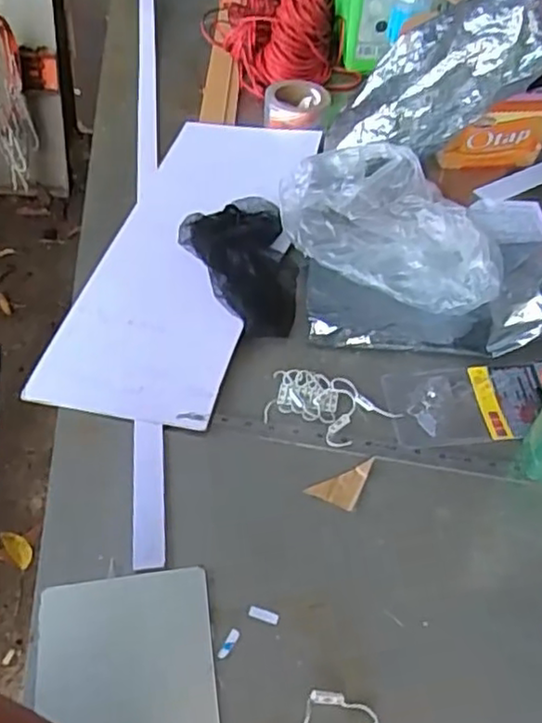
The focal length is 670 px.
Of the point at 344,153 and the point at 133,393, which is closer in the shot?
the point at 133,393

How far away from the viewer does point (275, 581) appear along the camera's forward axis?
0.587m

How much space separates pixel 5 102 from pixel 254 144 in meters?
1.114

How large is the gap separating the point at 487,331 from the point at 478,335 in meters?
0.012

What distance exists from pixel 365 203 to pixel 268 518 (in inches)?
15.71

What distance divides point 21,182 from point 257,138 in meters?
1.246

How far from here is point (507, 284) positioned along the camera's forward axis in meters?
0.833

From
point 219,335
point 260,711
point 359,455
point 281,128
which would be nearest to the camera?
point 260,711

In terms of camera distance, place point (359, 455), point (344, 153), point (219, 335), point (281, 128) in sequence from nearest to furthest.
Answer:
point (359, 455) < point (219, 335) < point (344, 153) < point (281, 128)

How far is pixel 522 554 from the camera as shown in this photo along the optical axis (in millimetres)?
618

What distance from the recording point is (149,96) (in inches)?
43.20

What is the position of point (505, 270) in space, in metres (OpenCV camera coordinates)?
(0.298, -0.115, 0.843)

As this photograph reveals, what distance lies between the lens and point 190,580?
58.1 cm

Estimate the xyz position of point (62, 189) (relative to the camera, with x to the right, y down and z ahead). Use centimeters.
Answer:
(-66.9, -55.2, 217.5)

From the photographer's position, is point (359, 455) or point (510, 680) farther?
point (359, 455)

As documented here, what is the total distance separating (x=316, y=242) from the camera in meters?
0.827

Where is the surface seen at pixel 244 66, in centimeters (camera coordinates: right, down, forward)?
(-4.4, -50.0, 114.1)

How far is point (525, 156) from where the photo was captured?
1027 millimetres

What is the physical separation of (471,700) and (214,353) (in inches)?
16.32

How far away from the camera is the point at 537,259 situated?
0.824 metres

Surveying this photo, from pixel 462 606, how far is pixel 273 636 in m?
0.168

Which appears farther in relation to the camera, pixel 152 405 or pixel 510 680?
pixel 152 405

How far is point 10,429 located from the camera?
160.3 cm
